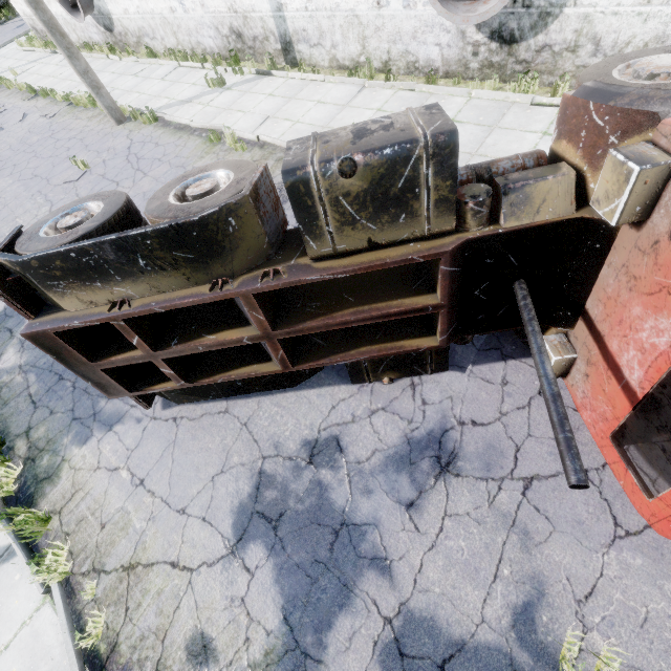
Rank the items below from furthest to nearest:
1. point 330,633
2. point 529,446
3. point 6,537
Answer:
point 6,537, point 529,446, point 330,633

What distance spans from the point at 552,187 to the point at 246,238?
2.76 metres

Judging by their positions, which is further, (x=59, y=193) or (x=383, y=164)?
(x=59, y=193)

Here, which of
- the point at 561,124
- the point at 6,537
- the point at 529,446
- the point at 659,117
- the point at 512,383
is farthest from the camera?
the point at 6,537

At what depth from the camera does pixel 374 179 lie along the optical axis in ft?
8.83

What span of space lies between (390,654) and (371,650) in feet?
0.63

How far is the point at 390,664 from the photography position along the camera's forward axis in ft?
11.0

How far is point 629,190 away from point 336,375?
149 inches

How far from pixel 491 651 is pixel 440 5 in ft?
35.1

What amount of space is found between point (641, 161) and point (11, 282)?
5.67 metres

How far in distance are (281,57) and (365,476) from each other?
1317 cm

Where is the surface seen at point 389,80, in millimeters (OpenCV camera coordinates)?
(1441, -6813, 8953)

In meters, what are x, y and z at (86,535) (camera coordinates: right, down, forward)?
(-3.45, 2.77, 4.65)

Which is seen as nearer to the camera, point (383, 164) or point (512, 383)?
point (383, 164)

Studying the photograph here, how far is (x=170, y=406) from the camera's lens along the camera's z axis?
542 centimetres

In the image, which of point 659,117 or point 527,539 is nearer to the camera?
point 659,117

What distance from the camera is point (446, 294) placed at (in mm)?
3365

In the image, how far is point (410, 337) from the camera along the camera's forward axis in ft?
13.6

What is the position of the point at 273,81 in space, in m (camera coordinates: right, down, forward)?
(-2.02, -8.24, 10.87)

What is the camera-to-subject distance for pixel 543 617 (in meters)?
3.28

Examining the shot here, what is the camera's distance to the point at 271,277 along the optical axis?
3.24 m

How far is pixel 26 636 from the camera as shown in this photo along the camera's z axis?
4.16m

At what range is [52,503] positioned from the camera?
16.4ft
